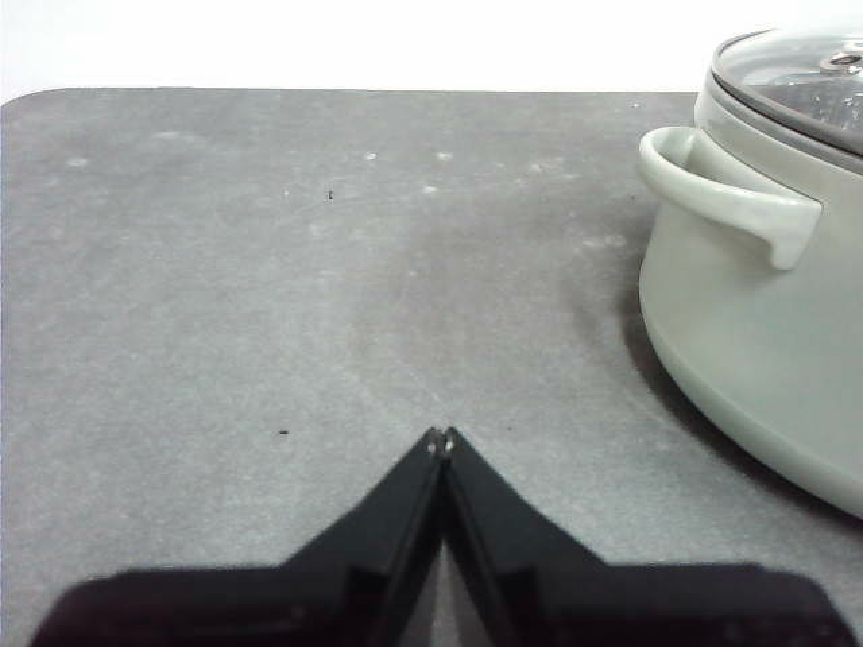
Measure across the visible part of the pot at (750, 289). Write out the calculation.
Actual span ≈ 18.9 cm
Edges: (751, 35), (751, 452)
Span in pixels = 452 − 35 = 417 px
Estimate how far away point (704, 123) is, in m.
0.238
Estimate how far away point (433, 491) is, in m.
0.108
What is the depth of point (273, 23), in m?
0.657
